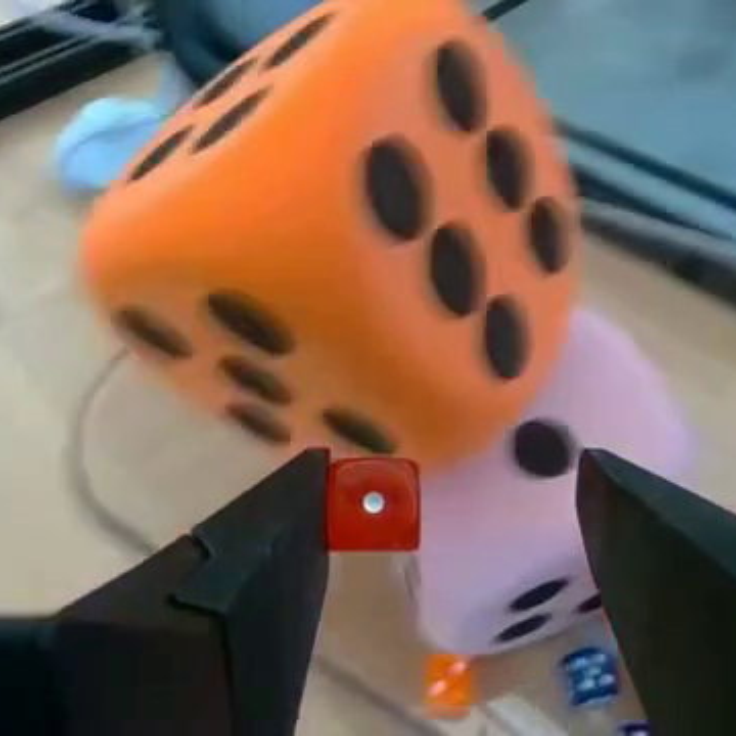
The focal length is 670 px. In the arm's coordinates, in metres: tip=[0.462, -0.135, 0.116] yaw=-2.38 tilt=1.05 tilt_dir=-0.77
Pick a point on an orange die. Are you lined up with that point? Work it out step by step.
Orange die: at (334, 236)
Where the gripper would land if lowered straight down: (458, 612)
Gap right in the picture ≈ -0.020 m
Gap up in the picture ≈ 0.026 m
Picture right, in the arm's axes = (cos(yaw), sin(yaw)) = (cos(-2.38), sin(-2.38)) = (-0.724, -0.690)
Picture up, in the arm's axes = (-sin(yaw), cos(yaw)) = (0.690, -0.724)
Move = gap right · picture right + gap up · picture up = -0.020 · (-0.724, -0.690) + 0.026 · (0.690, -0.724) = (0.032, -0.005) m
Target = tip + move = (0.462, -0.135) + (0.032, -0.005) = (0.494, -0.140) m
Length of the move = √(0.032² + (-0.005)²) = 0.032 m
Lined up (within 0.02 m)? 0.032 ≥ 0.02, so no
